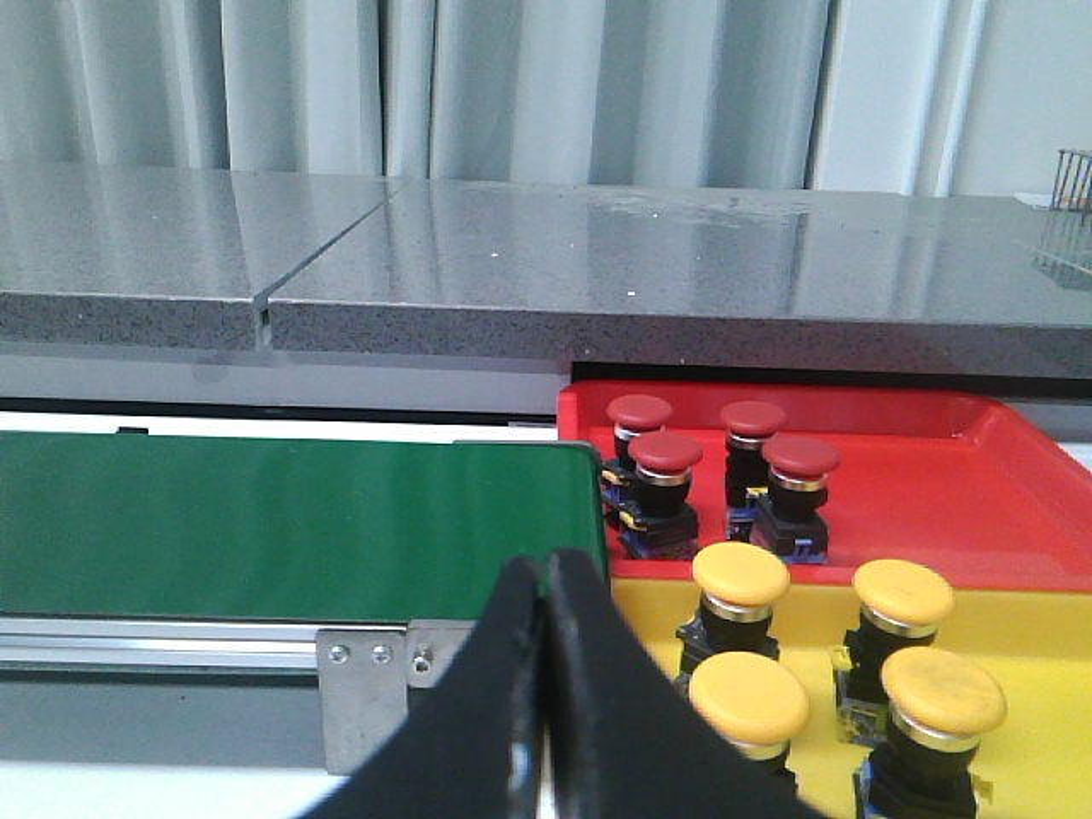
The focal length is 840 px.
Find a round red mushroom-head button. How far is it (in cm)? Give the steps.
Location: (661, 451)
Edges: (630, 451), (702, 451)
Apparent size = 702 - 630 = 72 px
Physical size ≈ 3.6 cm
Depth = focal length × physical size / apparent size = 840 × 3.6 / 72 = 42.0 cm
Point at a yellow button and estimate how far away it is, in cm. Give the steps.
Location: (737, 572)
Edges: (692, 564), (789, 583)
Apparent size = √((789 - 692)² + (583 - 564)²) = 99 px
Physical size ≈ 3.8 cm
Depth = focal length × physical size / apparent size = 840 × 3.8 / 99 = 32.2 cm
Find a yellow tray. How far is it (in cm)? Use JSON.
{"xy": [1026, 635], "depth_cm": 40.1}
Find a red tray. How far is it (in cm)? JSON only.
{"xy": [949, 485], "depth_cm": 55.9}
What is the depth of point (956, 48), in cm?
108.6
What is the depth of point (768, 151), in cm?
118.6
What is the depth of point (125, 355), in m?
0.624
